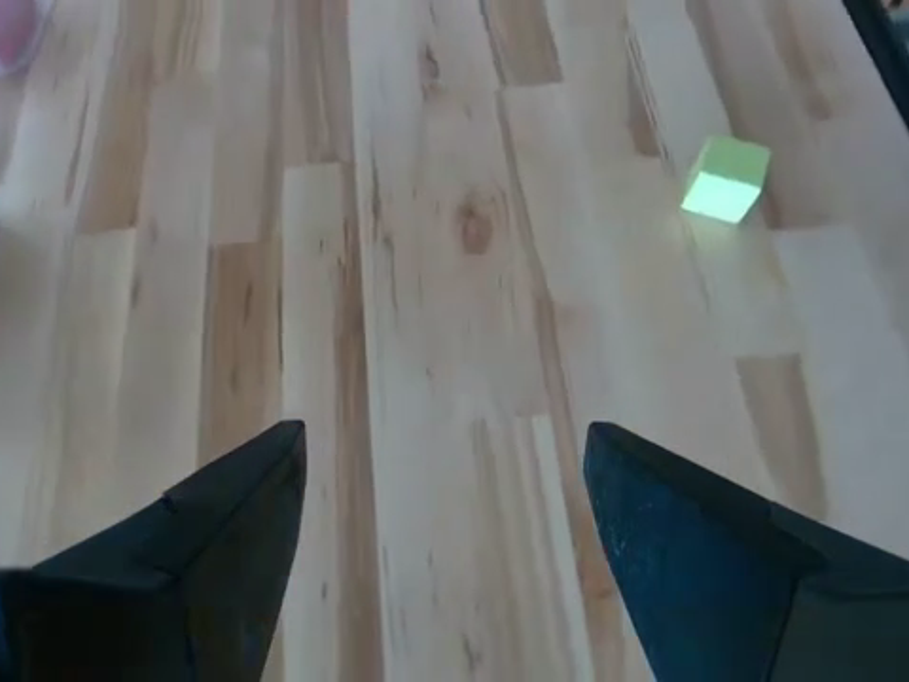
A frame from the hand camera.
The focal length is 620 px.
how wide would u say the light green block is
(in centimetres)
3.3 centimetres
